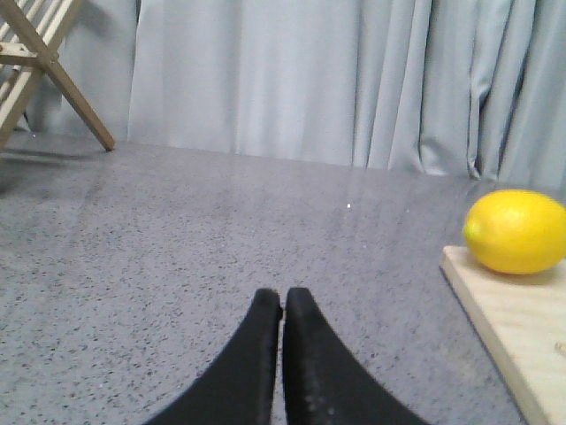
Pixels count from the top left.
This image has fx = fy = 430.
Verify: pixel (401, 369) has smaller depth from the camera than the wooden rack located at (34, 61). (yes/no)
yes
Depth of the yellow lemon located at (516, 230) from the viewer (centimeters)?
Roughly 32.0 cm from the viewpoint.
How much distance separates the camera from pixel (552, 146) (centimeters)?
Its depth is about 69.7 cm.
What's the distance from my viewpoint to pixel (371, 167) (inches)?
About 27.7 in from the camera.
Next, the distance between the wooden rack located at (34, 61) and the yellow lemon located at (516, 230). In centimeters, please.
It comes to 49.4 cm.
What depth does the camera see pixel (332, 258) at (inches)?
Around 15.2 in.
